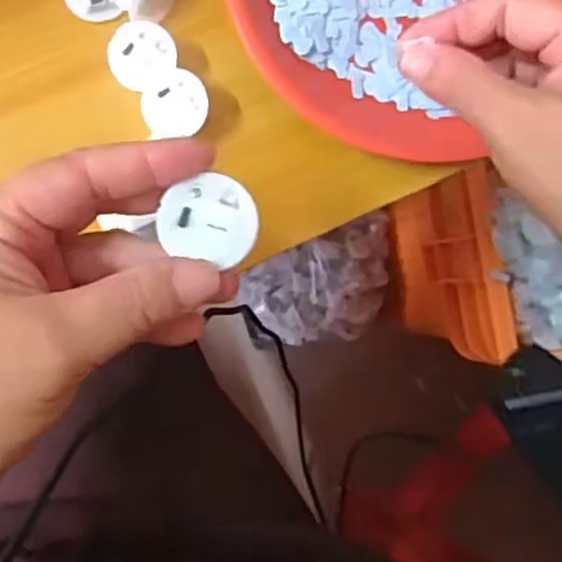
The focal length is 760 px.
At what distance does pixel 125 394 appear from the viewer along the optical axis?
0.389m

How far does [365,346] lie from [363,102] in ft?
2.138

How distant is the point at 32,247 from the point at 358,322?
64.8 centimetres

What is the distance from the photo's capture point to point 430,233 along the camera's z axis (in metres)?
0.751

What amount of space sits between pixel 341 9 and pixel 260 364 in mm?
583

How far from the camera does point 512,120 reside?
28.2cm

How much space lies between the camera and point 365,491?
84.7 cm

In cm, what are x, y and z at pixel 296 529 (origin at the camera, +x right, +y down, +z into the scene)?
(0.5, 13.0, 43.8)

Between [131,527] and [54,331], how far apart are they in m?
0.191

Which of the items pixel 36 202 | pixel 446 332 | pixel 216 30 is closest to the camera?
pixel 36 202

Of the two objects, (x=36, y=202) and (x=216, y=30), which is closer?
(x=36, y=202)

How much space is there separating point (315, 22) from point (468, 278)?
0.372 m

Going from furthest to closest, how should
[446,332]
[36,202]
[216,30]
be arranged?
[446,332], [216,30], [36,202]

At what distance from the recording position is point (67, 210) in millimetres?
234

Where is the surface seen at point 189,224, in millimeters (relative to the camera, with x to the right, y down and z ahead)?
(-31, -19, 250)

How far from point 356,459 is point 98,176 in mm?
667

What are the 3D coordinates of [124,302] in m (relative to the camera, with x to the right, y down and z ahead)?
(-0.048, 0.006, 0.230)

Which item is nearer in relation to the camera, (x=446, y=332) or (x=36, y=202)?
(x=36, y=202)

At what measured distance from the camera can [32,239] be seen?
0.229 metres

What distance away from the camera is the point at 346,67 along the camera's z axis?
1.254ft

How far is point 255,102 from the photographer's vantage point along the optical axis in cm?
37.3

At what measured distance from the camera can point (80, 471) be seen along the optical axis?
0.378 metres
